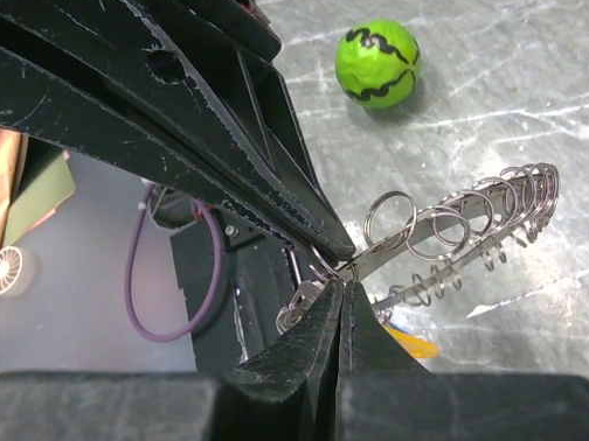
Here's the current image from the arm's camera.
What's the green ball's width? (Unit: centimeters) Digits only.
7.8

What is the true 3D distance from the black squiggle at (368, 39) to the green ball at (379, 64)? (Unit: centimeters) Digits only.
2.5

